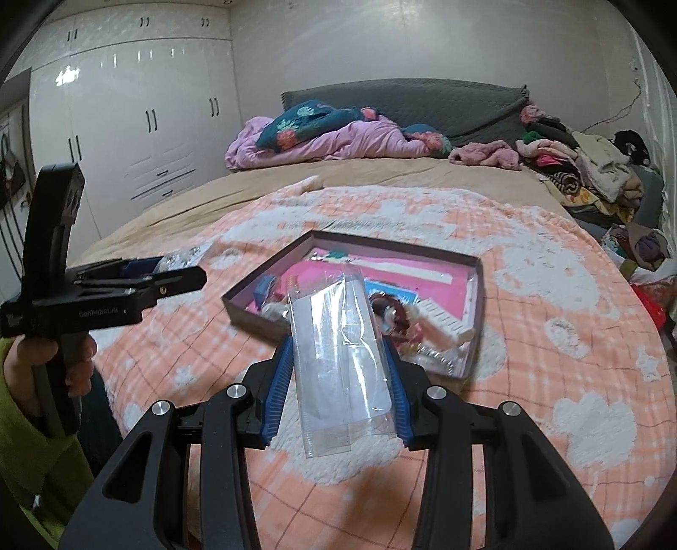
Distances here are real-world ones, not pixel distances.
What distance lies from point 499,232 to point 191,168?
266.2 cm

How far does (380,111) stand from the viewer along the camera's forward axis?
1.772 m

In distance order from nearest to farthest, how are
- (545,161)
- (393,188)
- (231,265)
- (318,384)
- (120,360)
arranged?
(318,384)
(120,360)
(231,265)
(393,188)
(545,161)

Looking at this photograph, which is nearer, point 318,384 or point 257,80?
point 318,384

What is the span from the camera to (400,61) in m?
1.593

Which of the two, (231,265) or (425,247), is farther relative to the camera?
(231,265)

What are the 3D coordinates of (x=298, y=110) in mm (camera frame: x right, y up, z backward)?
(-253, 1105, -1442)

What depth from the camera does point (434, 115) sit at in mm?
1618

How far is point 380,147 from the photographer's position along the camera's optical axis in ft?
4.533

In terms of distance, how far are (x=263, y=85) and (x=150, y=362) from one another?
117.15 inches

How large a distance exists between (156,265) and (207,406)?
19.9 cm

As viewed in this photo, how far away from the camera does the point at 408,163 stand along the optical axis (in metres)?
1.233

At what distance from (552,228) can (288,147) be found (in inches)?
58.80

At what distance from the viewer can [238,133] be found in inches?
100.50

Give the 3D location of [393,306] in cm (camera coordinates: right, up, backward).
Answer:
(6.0, -3.1, -27.1)

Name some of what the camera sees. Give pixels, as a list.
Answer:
- clear sleeve [342, 360]

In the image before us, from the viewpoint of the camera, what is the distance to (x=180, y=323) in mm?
338

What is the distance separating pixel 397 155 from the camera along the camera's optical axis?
138.1 centimetres
